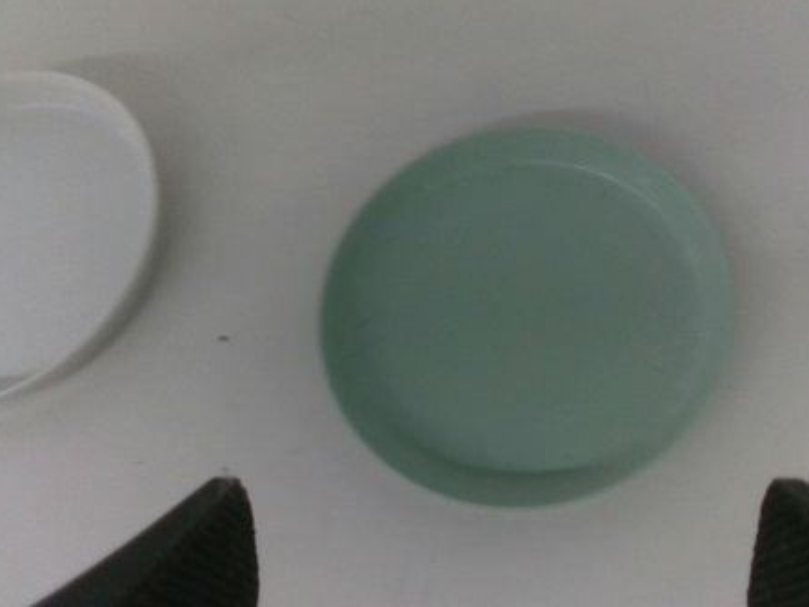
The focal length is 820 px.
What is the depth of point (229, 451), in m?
0.392
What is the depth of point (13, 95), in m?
0.469
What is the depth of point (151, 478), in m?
0.391
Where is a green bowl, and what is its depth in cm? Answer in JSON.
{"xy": [528, 304], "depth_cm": 39.5}
